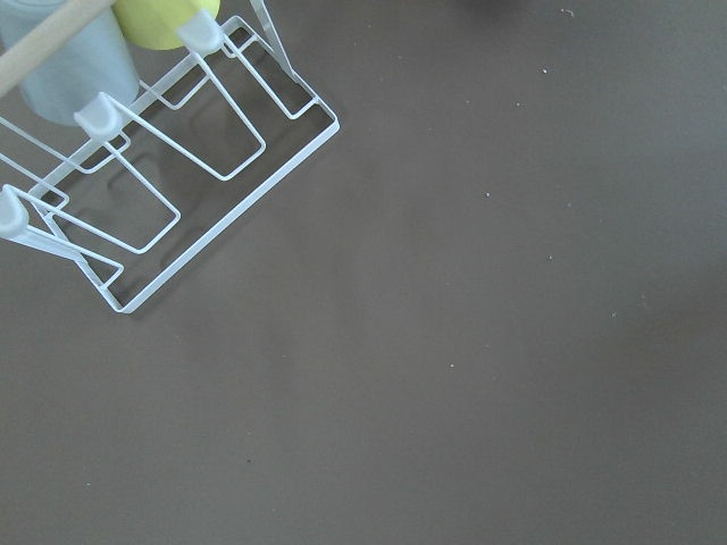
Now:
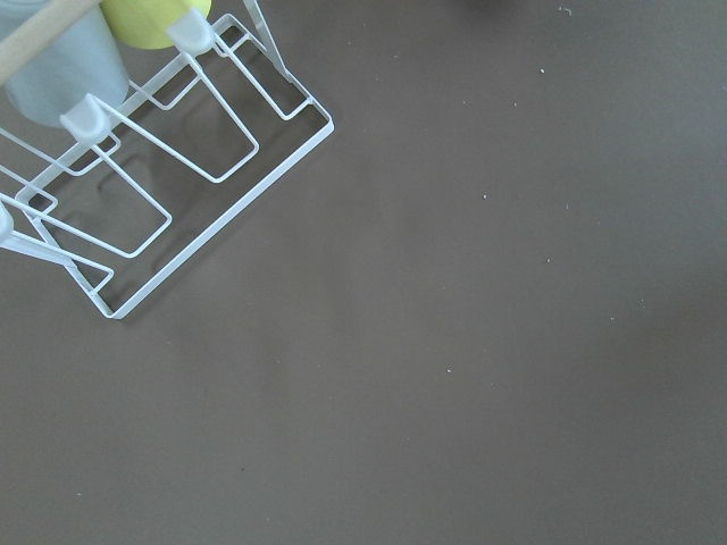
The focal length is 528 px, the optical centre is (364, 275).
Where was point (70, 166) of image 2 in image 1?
[82, 164]
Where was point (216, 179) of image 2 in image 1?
[224, 177]
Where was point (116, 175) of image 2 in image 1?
[126, 172]
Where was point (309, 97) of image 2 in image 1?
[315, 96]
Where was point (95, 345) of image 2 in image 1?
[105, 339]
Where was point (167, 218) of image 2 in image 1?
[176, 215]
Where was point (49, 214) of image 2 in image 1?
[62, 209]
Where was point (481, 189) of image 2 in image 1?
[483, 187]
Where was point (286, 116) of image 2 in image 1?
[293, 115]
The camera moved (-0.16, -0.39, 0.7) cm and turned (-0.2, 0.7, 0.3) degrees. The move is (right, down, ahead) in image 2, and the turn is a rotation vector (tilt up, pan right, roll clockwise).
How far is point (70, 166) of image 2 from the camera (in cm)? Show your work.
Match in image 1: (82, 164)
Lens distortion: small
Without the rotation = (82, 164) rotated by (0.2, -0.7, -0.3) degrees = (73, 163)
Parallax in x = 73 − 70 = 3 px, too small to triangulate
Estimated depth ≈ 42.7 cm
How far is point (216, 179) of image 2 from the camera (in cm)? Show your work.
Match in image 1: (224, 177)
Lens distortion: small
Without the rotation = (224, 177) rotated by (0.2, -0.7, -0.3) degrees = (216, 176)
Parallax in y = 176 − 179 = -3 px, too small to triangulate
Estimated depth ≈ 40.7 cm
